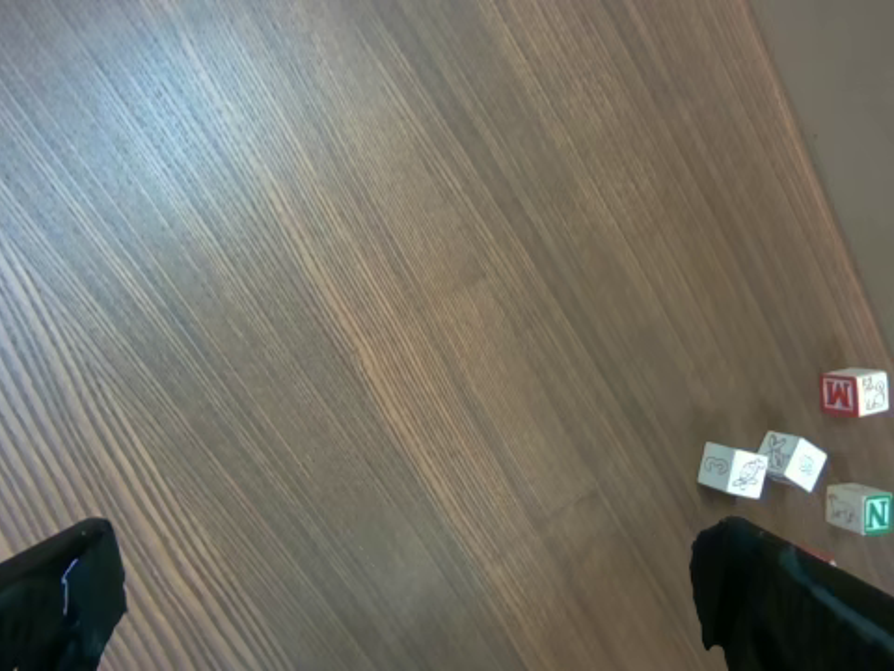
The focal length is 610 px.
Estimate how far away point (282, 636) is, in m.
0.35
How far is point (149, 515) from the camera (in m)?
0.33
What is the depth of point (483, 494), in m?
0.39
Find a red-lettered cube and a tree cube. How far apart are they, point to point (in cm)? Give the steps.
Red-lettered cube: at (853, 388), depth: about 44.2 cm
Tree cube: at (734, 468), depth: about 40.9 cm
Difference in the image plane: about 11.8 cm
Depth difference = 44.2 - 40.9 = 3.3 cm
Total distance = sqrt(difference in the image plane^2 + depth difference^2) = sqrt(11.8^2 + 3.3^2) = 12.3 cm
